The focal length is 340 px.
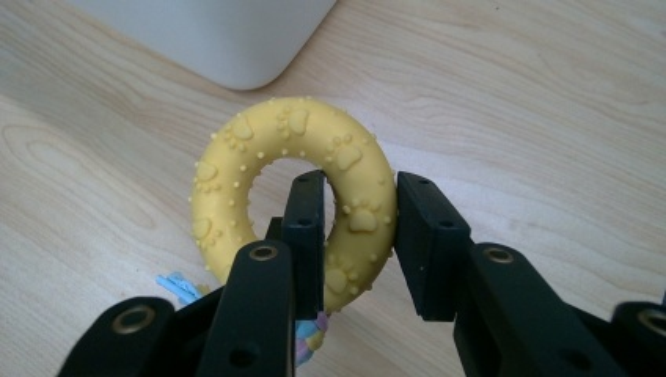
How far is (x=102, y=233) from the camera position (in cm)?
20.7

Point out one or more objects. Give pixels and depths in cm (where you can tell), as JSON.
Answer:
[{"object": "ring toy", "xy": [234, 189]}, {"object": "strings", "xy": [176, 285]}, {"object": "bin", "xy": [228, 40], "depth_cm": 17.7}]

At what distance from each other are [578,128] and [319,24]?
0.19 m

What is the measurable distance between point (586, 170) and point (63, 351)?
333 mm

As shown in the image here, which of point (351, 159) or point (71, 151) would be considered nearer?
point (351, 159)

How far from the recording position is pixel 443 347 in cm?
19.3

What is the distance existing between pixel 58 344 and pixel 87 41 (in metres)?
0.20

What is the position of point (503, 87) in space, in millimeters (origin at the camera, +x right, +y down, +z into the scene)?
(118, -70, 234)

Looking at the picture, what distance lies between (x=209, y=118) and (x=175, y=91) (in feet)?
0.11

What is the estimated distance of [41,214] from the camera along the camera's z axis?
21.1 centimetres

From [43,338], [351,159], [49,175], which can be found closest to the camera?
[351,159]

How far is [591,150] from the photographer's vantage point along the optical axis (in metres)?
0.22

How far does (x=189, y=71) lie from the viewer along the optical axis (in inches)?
9.31

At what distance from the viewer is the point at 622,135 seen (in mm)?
225

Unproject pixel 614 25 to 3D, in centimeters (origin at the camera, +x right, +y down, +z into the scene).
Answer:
(20.7, -11.9, 24.9)

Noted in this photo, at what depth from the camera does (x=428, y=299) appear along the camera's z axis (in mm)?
80

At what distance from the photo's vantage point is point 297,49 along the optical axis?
221mm

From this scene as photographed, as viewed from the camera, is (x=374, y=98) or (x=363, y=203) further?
(x=374, y=98)
